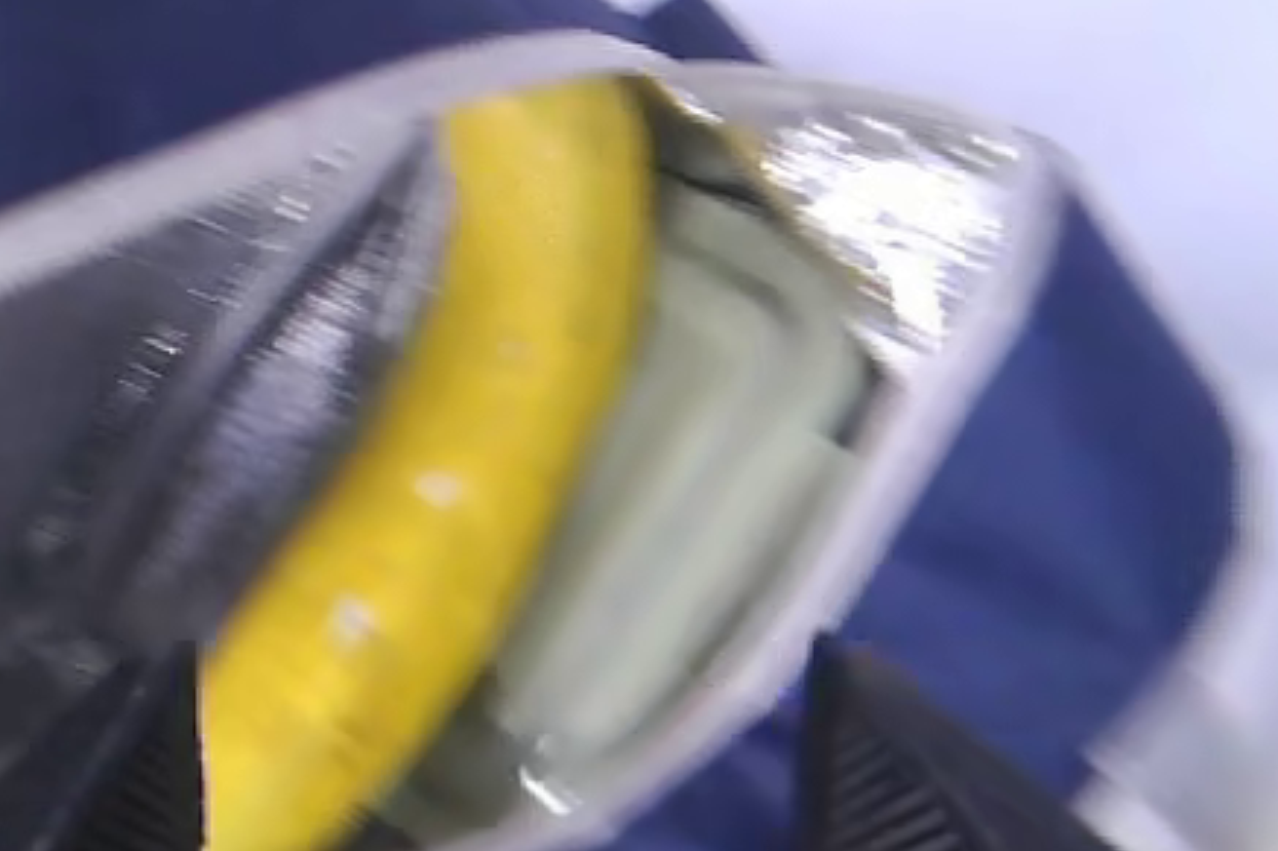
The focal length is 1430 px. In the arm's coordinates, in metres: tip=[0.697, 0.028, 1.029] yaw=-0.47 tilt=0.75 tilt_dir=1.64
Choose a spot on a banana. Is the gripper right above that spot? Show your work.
Banana: at (440, 469)
Where the gripper would land: (906, 739)
Offset right in the image ~ -0.064 m
Offset up in the image ~ 0.049 m
Image right, in the arm's axes = (cos(yaw), sin(yaw)) = (cos(-0.47), sin(-0.47)) = (0.892, -0.453)
Image up, in the arm's axes = (-sin(yaw), cos(yaw)) = (0.453, 0.892)
Move = offset right * image right + offset up * image up = -0.064 * (0.892, -0.453) + 0.049 * (0.453, 0.892) = (-0.035, 0.073) m
New position = tip + move = (0.697, 0.028) + (-0.035, 0.073) = (0.662, 0.101) m
Length of the move = sqrt((-0.035)**2 + 0.073**2) = 0.081 m
Lined up (within 0.02 m)? 0.081 >= 0.02, so no
